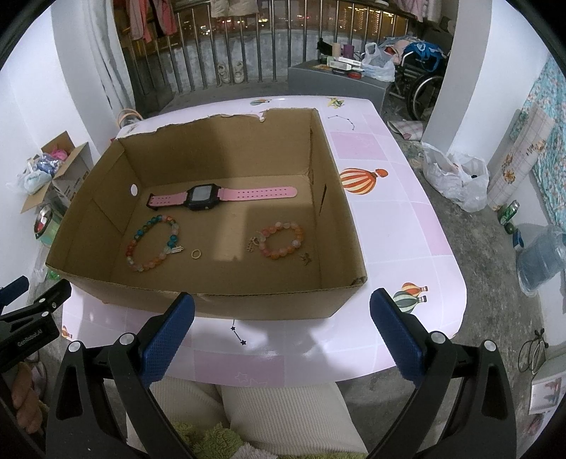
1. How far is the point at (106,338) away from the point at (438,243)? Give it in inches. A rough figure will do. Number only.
17
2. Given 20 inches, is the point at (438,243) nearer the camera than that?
yes
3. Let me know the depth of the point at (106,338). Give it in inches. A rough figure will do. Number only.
7
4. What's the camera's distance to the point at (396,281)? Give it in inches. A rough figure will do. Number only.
8
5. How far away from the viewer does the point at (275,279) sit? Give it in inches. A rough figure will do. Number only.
9
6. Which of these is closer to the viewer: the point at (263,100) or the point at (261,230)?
point at (261,230)
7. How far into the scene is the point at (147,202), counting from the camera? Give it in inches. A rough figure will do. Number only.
11
